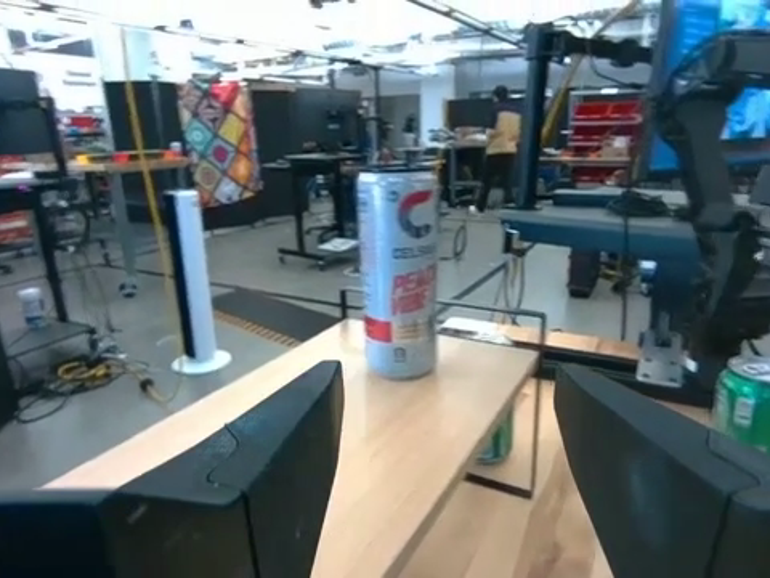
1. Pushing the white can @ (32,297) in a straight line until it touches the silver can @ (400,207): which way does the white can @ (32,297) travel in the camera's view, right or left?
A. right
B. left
A
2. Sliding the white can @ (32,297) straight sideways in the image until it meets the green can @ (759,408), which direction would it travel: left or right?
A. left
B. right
B
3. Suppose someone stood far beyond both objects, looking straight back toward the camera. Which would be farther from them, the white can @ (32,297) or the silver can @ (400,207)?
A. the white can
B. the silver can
B
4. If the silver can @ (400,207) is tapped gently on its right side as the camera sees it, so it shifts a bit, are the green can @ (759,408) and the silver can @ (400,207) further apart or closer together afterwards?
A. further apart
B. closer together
A
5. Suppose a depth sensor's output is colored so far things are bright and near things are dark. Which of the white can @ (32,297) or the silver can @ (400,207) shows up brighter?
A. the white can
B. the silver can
A
